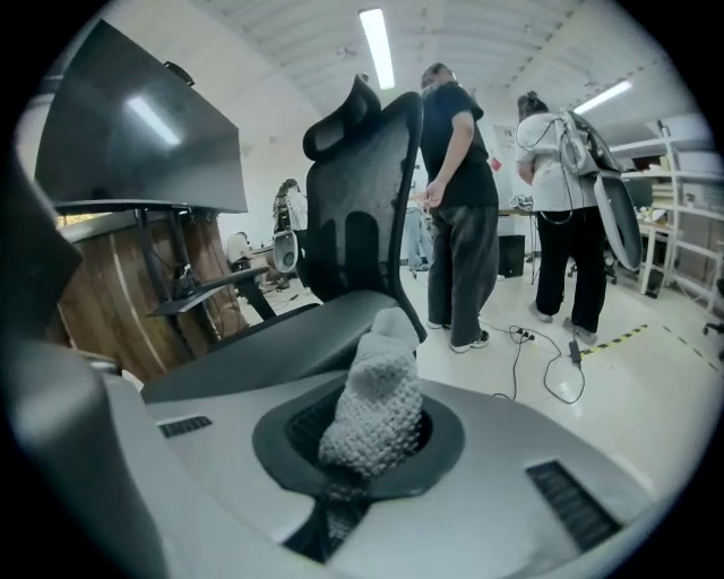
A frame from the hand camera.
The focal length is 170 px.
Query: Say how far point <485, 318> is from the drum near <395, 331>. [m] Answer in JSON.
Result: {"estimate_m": null}
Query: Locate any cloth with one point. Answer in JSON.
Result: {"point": [372, 402]}
